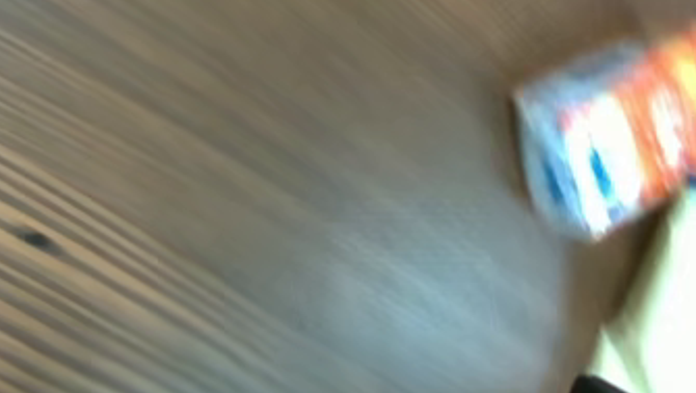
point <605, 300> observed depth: 0.329 m
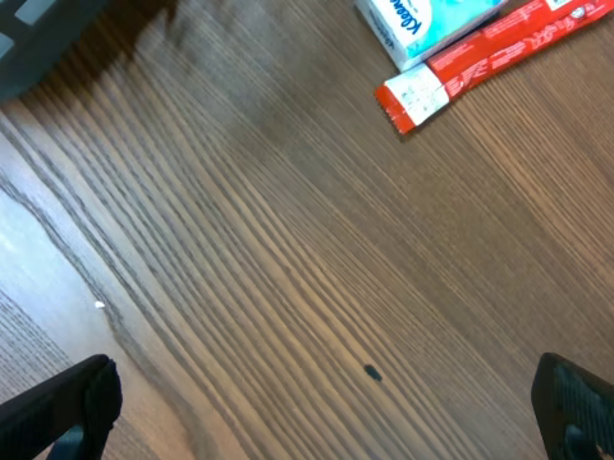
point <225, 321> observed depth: 0.250 m
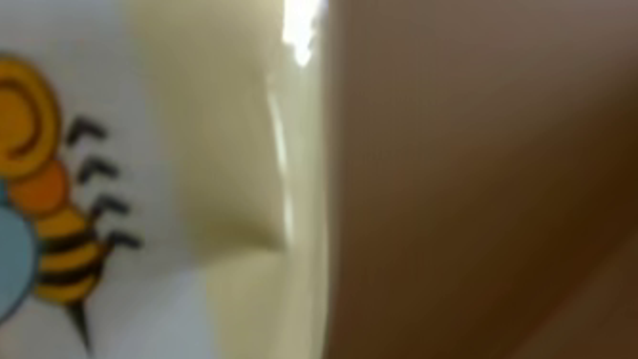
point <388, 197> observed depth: 0.543 m
